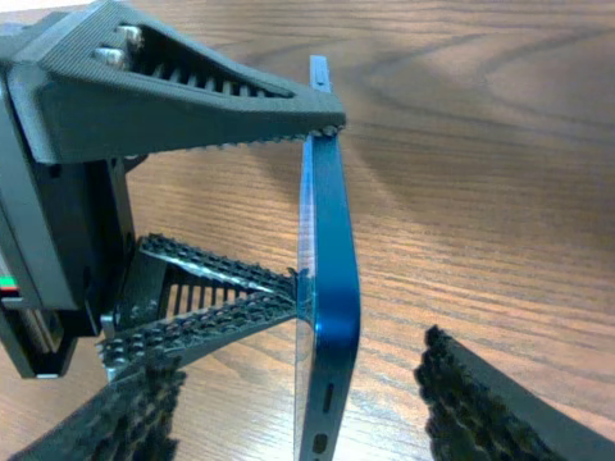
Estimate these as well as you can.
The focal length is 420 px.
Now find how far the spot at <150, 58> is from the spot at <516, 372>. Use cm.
About 25.7 centimeters, straight-line.
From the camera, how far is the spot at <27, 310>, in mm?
Roughly 117 millimeters from the viewpoint.
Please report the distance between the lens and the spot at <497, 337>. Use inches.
It's 10.3 inches away.
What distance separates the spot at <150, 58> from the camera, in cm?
11.7 centimeters or so.
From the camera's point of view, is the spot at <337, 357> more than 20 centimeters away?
no
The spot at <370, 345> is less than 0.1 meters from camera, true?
no
